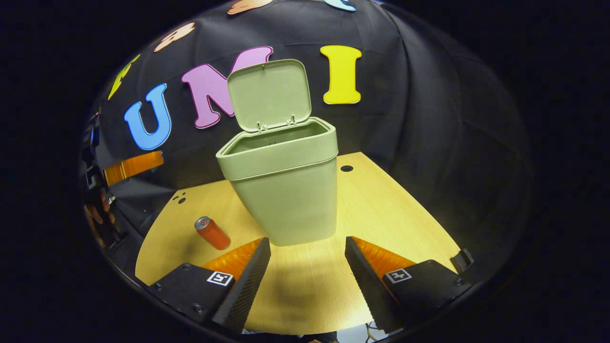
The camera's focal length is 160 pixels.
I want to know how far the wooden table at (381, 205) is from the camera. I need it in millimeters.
About 420 millimeters
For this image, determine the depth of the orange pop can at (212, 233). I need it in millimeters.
About 310 millimeters
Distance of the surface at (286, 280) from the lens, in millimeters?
About 259 millimeters
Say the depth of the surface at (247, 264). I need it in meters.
About 0.091 meters
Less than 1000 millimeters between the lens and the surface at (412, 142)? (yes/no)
Yes
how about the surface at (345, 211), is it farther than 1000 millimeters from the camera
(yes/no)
No
